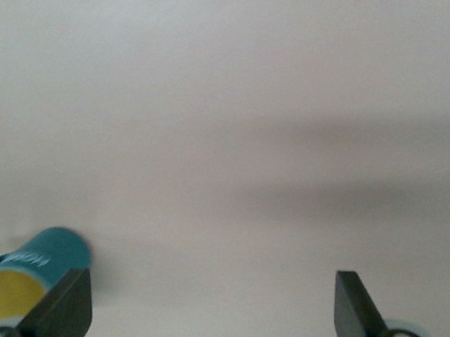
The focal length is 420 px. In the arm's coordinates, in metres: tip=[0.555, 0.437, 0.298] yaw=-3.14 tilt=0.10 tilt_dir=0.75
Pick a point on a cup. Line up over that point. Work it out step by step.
Cup: pixel (24, 272)
Spot straight below the gripper: (251, 133)
Offset right in the image ≈ -0.223 m
Offset up in the image ≈ -0.123 m
Image right, in the arm's axes = (cos(yaw), sin(yaw)) = (cos(-3.14), sin(-3.14)) = (-1.000, -0.002)
Image up, in the arm's axes = (-sin(yaw), cos(yaw)) = (0.002, -1.000)
Move = offset right * image right + offset up * image up = -0.223 * (-1.000, -0.002) + (-0.123) * (0.002, -1.000) = (0.223, 0.123) m
New position = tip + move = (0.555, 0.437) + (0.223, 0.123) = (0.778, 0.560) m
Distance to move = sqrt(0.223^2 + 0.123^2) = 0.255 m
Lined up before moving (within 0.02 m)? 0.255 >= 0.02, so no
